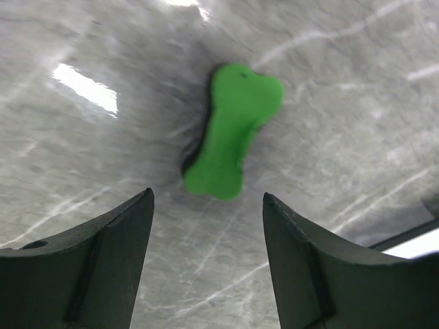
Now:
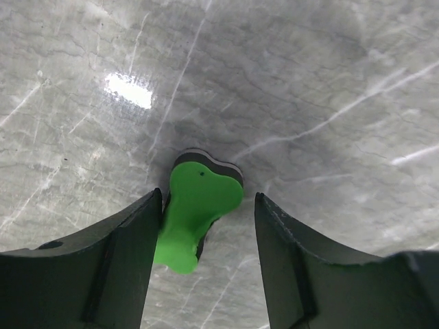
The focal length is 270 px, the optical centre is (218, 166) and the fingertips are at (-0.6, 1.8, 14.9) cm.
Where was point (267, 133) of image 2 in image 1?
[311, 25]
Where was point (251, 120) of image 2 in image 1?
[299, 8]
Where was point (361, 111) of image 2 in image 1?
[393, 16]
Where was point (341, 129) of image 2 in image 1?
[374, 33]
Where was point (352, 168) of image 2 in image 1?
[375, 78]
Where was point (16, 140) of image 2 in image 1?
out of view
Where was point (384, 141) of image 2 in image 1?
[405, 53]
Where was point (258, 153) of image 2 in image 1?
[300, 48]
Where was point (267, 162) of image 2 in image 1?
[306, 60]
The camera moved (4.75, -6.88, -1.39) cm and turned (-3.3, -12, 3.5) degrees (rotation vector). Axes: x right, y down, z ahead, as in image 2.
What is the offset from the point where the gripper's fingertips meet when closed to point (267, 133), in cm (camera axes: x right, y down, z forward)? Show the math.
In image 1: (311, 25)
Lens distortion: small
Corrected for the turn = (311, 25) rotated by (3.3, 12, -3.5) degrees = (374, -19)
Shift in y = -19 - 133 = -152 px
Pixels from centre = -19 - 166 = -185 px
Depth = (focal length · move down - pixels from centre · move ahead) / shift = (270 · (-6.88) - (-185) · (-1.39)) / (-152) = (-1857.6 - 257.15) / (-152) = -2114.75 / (-152) = 13.9 cm
Right of the camera = (x - centre x) · depth / focal length = (267 - 218) · 13.9 / 270 = 2.5 cm
Down from the camera = (y - centre y) · depth / focal length = (133 - 166) · 13.9 / 270 = -1.7 cm
From the fingertips = (right, down, depth) - fingertips = (2.5, -1.7, 13.9) - (-0.6, 1.8, 14.9) = (3.1, -3.5, -1.0) cm
Between the fingers? no
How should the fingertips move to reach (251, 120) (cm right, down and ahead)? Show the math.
In image 1: (299, 8)
Lens distortion: small
Corrected for the turn = (299, 8) rotated by (3.3, 12, -3.5) degrees = (358, -36)
Shift in y = -36 - 120 = -156 px
Pixels from centre = -36 - 166 = -202 px
Depth = (focal length · move down - pixels from centre · move ahead) / shift = (270 · (-6.88) - (-202) · (-1.39)) / (-156) = (-1857.6 - 280.78) / (-156) = -2138.38 / (-156) = 13.7 cm
Right of the camera = (x - centre x) · depth / focal length = (251 - 218) · 13.7 / 270 = 1.7 cm
Down from the camera = (y - centre y) · depth / focal length = (120 - 166) · 13.7 / 270 = -2.3 cm
From the fingertips = (right, down, depth) - fingertips = (1.7, -2.3, 13.7) - (-0.6, 1.8, 14.9) = (2.3, -4.1, -1.2) cm
Between the fingers? no
